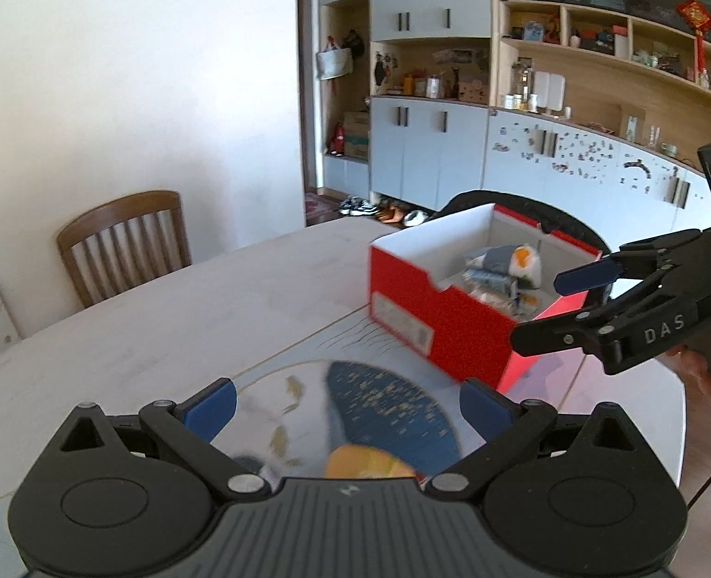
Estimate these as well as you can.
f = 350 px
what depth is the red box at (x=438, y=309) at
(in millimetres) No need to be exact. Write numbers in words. three hundred fifty-seven millimetres
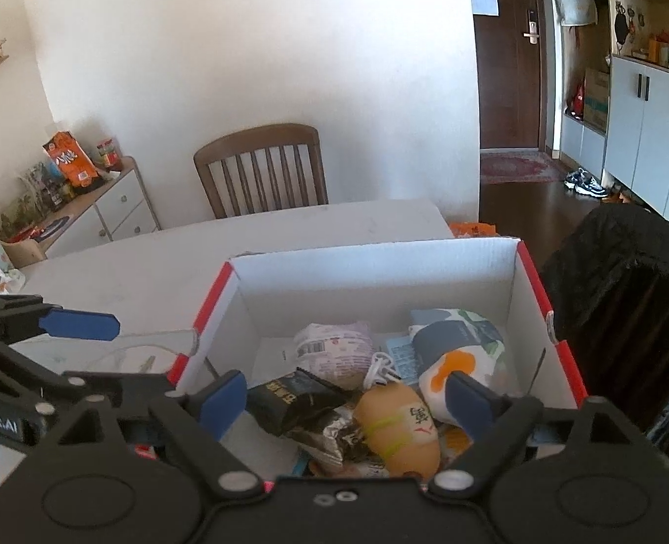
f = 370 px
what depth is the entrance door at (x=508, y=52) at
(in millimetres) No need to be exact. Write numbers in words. two thousand two hundred thirty-five millimetres
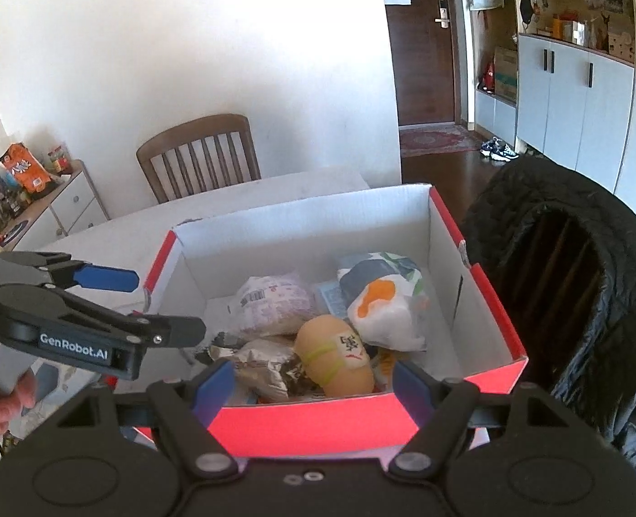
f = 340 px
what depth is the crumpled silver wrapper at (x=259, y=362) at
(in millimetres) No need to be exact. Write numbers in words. two hundred sixty-one millimetres
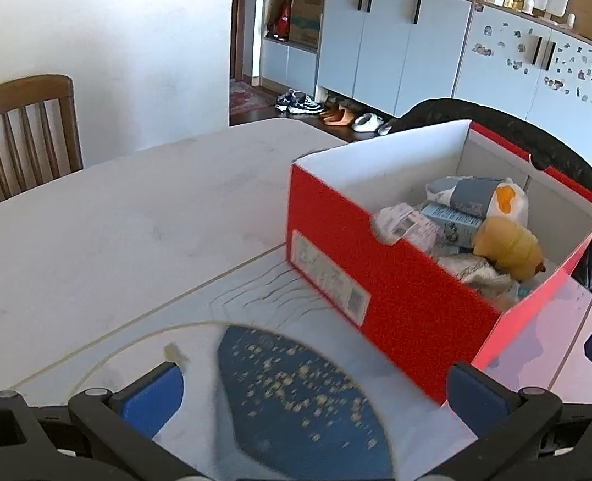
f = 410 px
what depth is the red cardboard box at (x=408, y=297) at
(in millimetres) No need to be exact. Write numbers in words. two hundred seventy-nine millimetres
